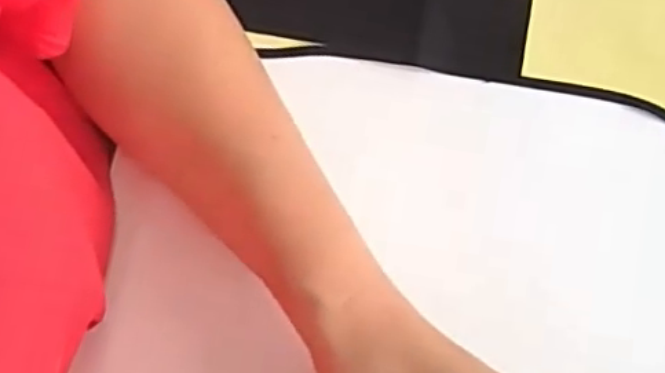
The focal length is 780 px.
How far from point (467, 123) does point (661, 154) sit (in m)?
0.09

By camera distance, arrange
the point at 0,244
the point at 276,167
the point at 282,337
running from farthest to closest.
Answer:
the point at 282,337 → the point at 276,167 → the point at 0,244

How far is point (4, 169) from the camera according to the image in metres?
0.24

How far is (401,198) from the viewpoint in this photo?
0.41m

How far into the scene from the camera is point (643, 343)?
1.271 ft

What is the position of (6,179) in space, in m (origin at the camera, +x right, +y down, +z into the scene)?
(-0.094, -0.002, 0.238)

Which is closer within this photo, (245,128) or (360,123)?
(245,128)

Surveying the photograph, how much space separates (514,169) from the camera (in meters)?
0.39

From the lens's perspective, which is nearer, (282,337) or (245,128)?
(245,128)

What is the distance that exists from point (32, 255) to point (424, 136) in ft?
0.66

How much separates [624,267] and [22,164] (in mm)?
281

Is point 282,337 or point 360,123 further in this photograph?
point 360,123

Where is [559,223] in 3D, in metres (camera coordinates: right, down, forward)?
(0.117, 0.019, 0.391)

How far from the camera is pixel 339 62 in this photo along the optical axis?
14.57 inches

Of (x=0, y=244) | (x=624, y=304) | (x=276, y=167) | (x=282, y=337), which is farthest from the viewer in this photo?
(x=624, y=304)

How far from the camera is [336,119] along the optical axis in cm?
39.2

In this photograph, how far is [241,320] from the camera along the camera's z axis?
1.161 feet

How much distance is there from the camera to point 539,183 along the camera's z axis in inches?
15.22

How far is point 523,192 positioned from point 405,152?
0.211 ft

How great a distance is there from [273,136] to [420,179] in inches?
4.91

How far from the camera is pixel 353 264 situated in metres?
0.28

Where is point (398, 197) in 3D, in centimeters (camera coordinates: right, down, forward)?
(3.5, 0.6, 41.0)

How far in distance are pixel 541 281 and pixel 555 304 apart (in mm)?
14
